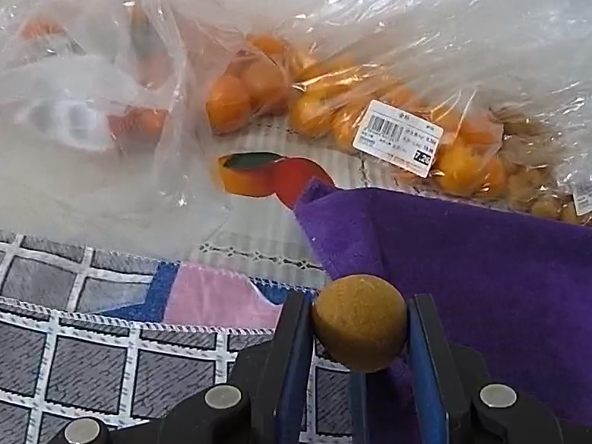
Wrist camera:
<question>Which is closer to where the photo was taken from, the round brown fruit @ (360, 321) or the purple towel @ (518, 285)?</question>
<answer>The round brown fruit</answer>
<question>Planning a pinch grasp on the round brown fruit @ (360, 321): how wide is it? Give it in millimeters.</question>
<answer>23 millimetres</answer>
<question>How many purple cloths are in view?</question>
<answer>One</answer>
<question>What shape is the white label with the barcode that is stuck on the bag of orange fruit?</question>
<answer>The label is rectangular.</answer>
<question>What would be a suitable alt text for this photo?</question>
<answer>A gripper holds a small round object above a checked cloth and a purple cloth, with plastic bags of orange fruit behind.</answer>
